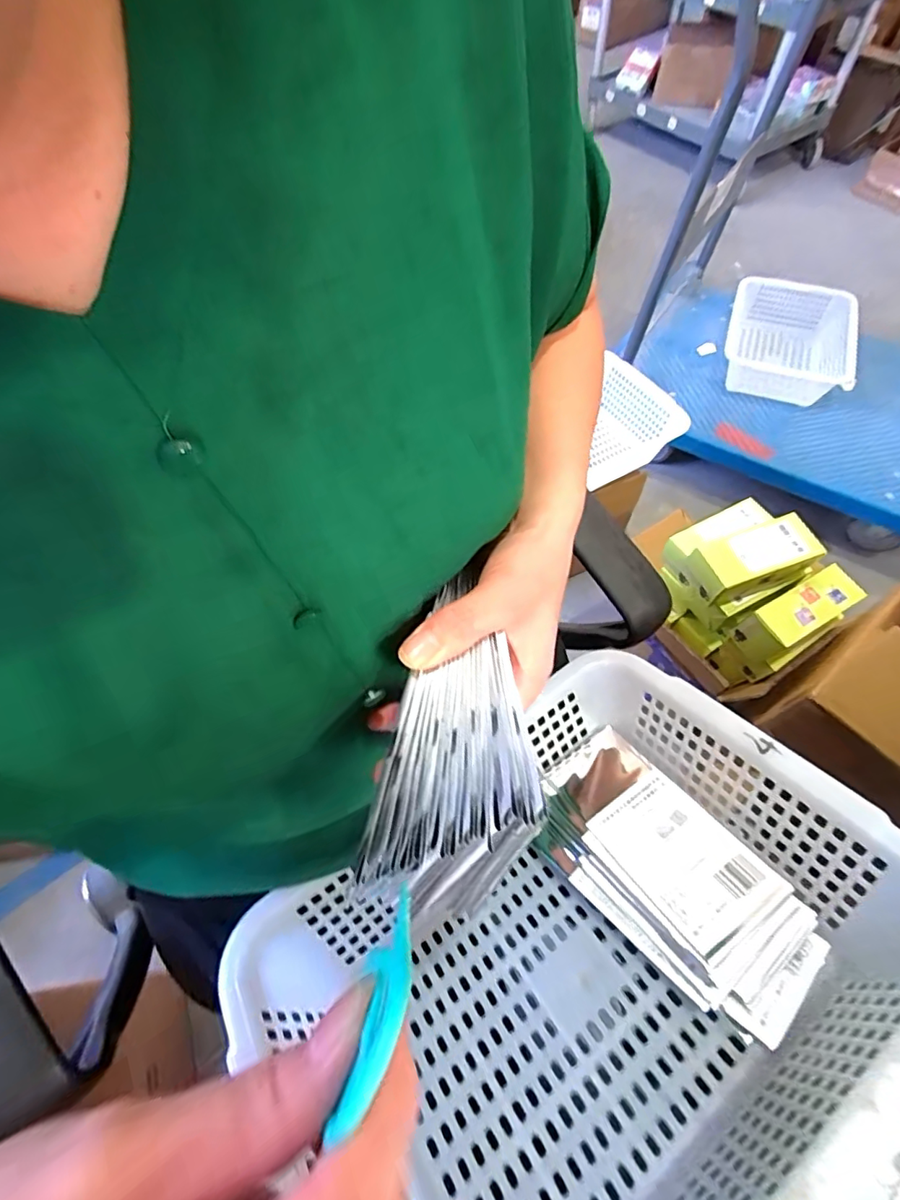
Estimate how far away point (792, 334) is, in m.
1.255
